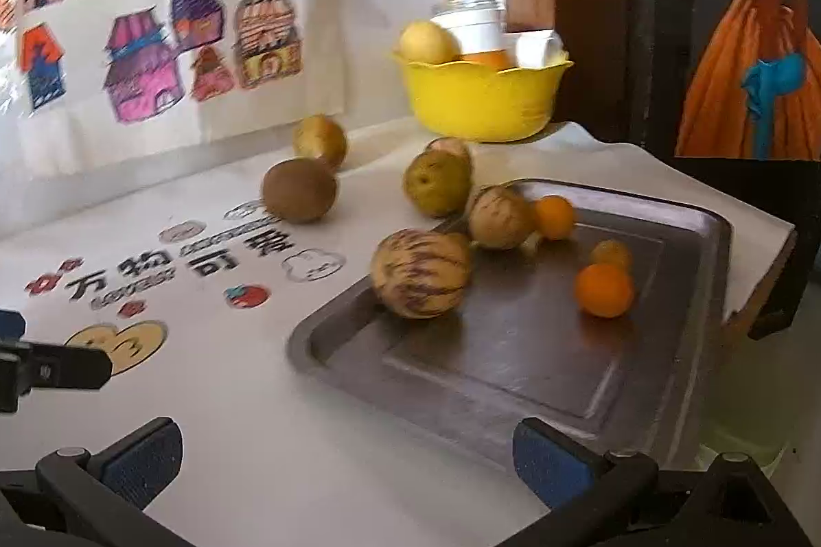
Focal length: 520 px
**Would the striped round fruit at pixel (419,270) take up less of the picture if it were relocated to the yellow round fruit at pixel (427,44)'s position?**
yes

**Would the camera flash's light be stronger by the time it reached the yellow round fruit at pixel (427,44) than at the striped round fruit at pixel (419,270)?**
no

